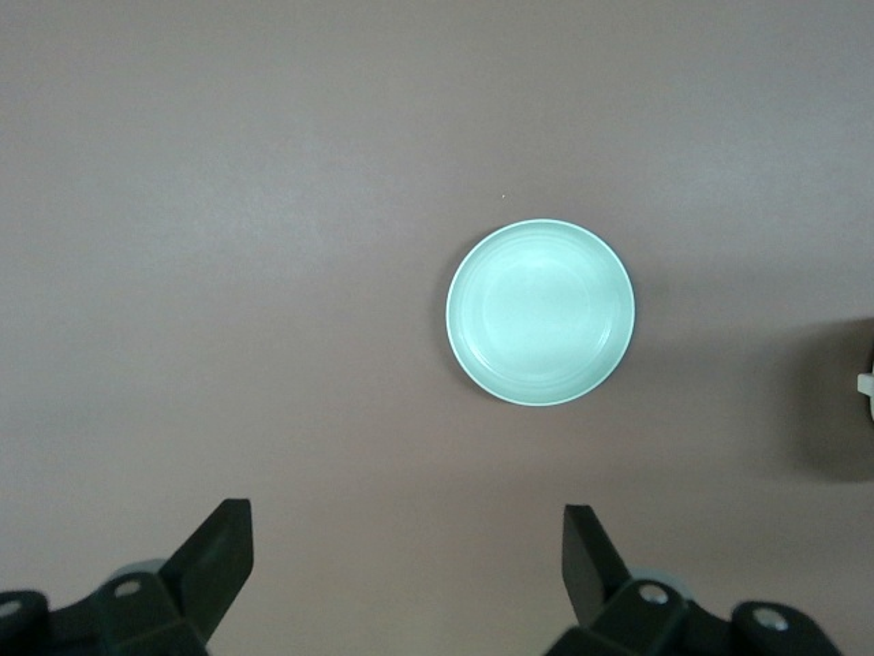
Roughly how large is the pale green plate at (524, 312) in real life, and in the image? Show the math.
Actual size ~ 19.1 cm
Edges: (447, 312), (634, 312)
Size in pixels = 634 - 447 = 187 px
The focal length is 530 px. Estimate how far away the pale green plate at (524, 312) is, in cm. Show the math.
Distance = focal length * actual size / size in pixels = 530 * 19.1 / 187 = 54.1 cm
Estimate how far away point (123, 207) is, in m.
0.534
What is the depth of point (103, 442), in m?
0.571
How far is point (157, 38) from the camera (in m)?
0.510
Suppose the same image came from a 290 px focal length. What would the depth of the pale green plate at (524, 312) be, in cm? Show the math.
Distance = focal length * actual size / size in pixels = 290 * 19.1 / 187 = 29.6 cm
